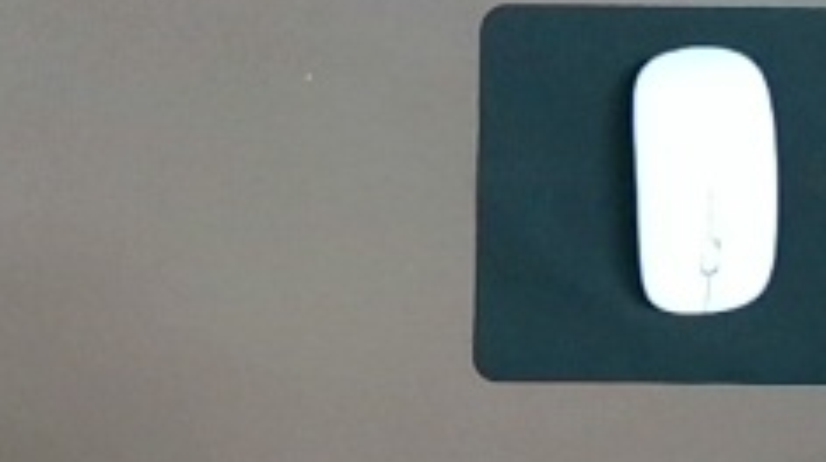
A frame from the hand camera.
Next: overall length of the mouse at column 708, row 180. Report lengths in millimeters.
113 mm
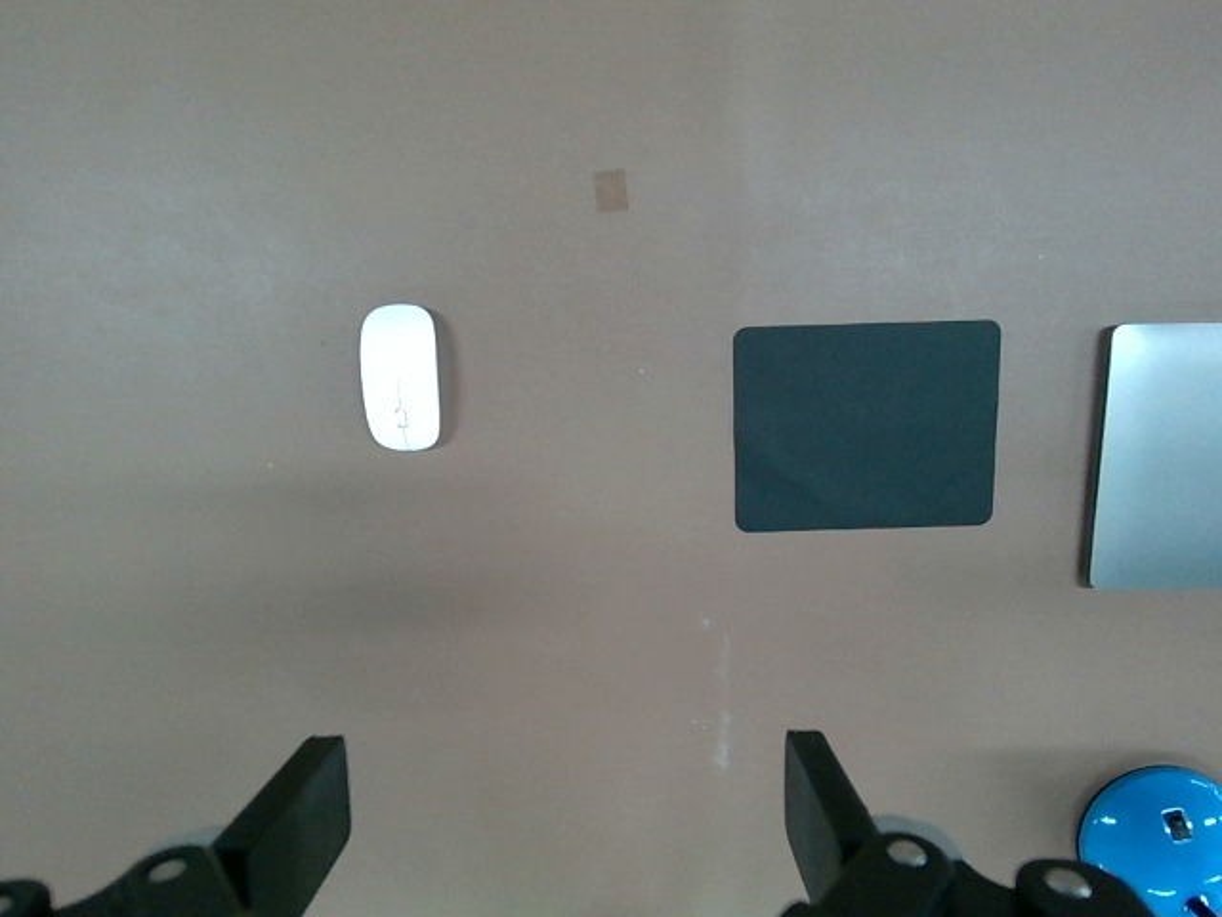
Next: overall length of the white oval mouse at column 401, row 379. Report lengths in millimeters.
115 mm
